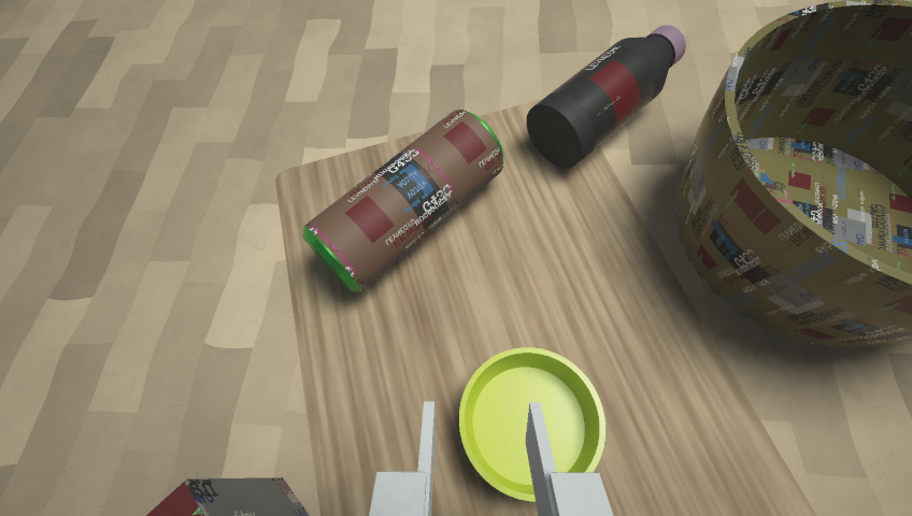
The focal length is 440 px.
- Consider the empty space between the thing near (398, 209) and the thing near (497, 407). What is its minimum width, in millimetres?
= 84
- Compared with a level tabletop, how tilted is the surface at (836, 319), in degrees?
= 83
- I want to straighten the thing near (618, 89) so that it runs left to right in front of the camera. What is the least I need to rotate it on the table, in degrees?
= 42
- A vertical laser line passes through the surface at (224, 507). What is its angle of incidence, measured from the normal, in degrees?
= 90
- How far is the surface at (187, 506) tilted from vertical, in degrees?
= 90
